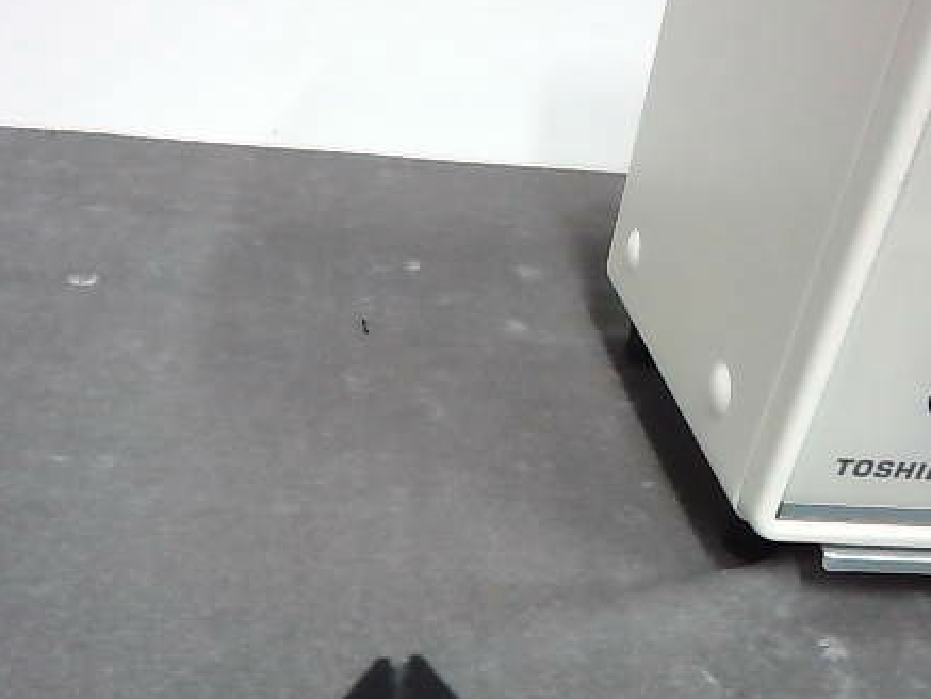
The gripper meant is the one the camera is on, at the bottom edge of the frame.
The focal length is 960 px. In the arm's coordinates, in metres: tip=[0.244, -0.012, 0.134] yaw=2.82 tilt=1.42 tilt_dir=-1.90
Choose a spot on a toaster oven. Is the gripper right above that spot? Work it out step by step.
Toaster oven: pixel (838, 258)
Going straight down, the gripper lands: below the image
Gap right in the image ≈ 0.116 m
Gap up in the image ≈ 0.161 m
Image right, in the arm's axes = (cos(yaw), sin(yaw)) = (cos(2.82), sin(2.82)) = (-0.949, 0.316)
Image up, in the arm's axes = (-sin(yaw), cos(yaw)) = (-0.316, -0.949)
Move = gap right * image right + gap up * image up = 0.116 * (-0.949, 0.316) + 0.161 * (-0.316, -0.949) = (-0.161, -0.116) m
Goal = tip + move = (0.244, -0.012) + (-0.161, -0.116) = (0.083, -0.128) m
Distance to move = sqrt((-0.161)^2 + (-0.116)^2) = 0.198 m
Lined up (within 0.02 m)? 0.198 >= 0.02, so no
